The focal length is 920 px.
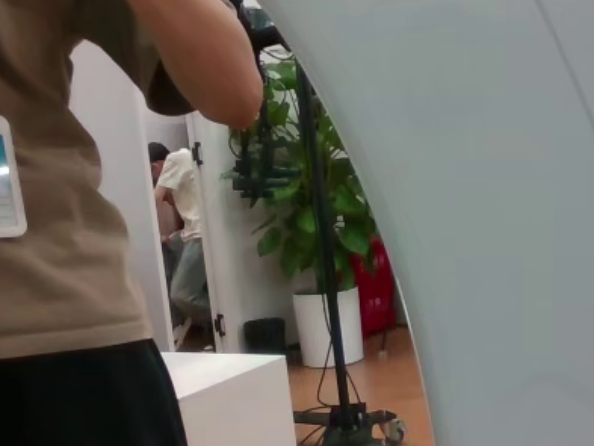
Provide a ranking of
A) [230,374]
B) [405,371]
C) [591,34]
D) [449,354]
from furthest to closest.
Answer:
[405,371]
[230,374]
[449,354]
[591,34]

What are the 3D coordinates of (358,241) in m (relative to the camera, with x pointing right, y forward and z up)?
(0.280, 4.153, -0.082)

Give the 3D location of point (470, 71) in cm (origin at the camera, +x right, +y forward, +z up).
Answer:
(4.4, 23.0, 3.8)

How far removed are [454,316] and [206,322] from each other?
4354 millimetres

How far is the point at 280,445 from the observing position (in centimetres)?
223.6

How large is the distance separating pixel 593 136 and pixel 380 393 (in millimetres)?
3498

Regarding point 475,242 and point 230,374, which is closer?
point 475,242

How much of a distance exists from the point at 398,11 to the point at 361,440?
293.2 cm

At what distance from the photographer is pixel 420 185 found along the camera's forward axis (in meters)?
0.253

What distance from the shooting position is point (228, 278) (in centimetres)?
425.5

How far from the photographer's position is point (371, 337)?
14.301 feet

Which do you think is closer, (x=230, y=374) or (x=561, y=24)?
(x=561, y=24)

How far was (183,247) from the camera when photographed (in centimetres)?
463.0

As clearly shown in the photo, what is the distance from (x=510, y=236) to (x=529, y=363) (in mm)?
33

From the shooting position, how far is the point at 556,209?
0.219 meters

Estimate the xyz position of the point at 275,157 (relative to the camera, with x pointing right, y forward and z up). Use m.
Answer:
(-0.095, 4.139, 0.292)

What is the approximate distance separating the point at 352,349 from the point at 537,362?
3.927 meters

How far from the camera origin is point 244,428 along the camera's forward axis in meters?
2.145

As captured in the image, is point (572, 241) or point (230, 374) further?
point (230, 374)

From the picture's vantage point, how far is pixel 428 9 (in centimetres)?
23.6

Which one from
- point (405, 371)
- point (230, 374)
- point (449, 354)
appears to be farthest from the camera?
point (405, 371)

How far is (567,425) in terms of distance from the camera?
0.227 meters

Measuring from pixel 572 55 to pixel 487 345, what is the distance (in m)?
0.081
